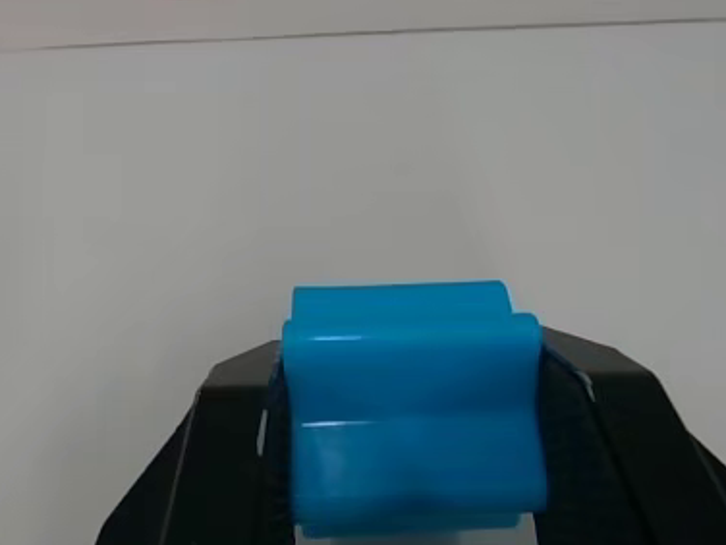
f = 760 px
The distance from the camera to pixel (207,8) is 0.21 metres.
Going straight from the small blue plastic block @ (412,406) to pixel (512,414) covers 0.01 metres.
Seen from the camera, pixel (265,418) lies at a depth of 0.07 metres.
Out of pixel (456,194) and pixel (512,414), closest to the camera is pixel (512,414).
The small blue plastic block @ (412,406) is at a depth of 0.09 metres.
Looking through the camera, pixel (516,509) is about 0.08 metres away.
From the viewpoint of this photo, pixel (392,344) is 0.08 metres away.
